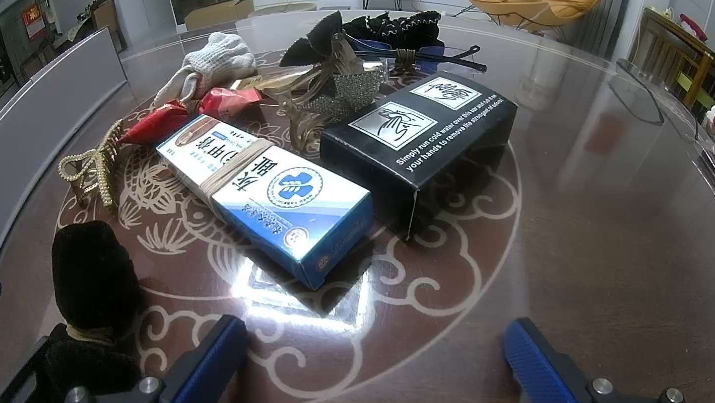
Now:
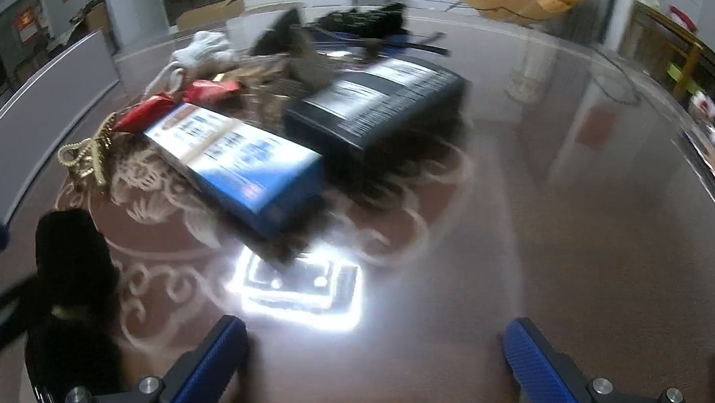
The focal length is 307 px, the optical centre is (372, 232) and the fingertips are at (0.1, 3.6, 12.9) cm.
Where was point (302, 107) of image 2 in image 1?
[348, 133]
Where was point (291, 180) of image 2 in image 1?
[340, 226]
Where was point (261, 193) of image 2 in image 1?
[306, 240]
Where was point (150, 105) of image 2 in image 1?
[161, 114]
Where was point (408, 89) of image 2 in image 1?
[457, 114]
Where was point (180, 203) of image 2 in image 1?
[200, 234]
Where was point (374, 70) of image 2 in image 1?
[418, 89]
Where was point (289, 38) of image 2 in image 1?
[328, 49]
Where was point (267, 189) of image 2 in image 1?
[312, 235]
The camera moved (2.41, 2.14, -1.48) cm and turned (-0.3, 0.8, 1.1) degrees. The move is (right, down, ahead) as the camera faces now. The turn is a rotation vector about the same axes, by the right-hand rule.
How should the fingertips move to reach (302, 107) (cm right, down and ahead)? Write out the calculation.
Match in image 1: (348, 133)
Lens distortion: too large to triangulate
Depth ≈ 17.0 cm
Right of the camera ≈ -4.2 cm
Down from the camera ≈ -7.5 cm
Offset = (right, down, depth) - fingertips = (-4.2, -7.5, 17.0) - (0.1, 3.6, 12.9) = (-4.3, -11.1, 4.1) cm
Between the fingers? no
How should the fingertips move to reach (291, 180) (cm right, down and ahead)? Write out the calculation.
Match in image 1: (340, 226)
Lens distortion: too large to triangulate
Depth ≈ 14.8 cm
Right of the camera ≈ -4.1 cm
Down from the camera ≈ -2.6 cm
Offset = (right, down, depth) - fingertips = (-4.1, -2.6, 14.8) - (0.1, 3.6, 12.9) = (-4.2, -6.2, 1.9) cm
Between the fingers? no
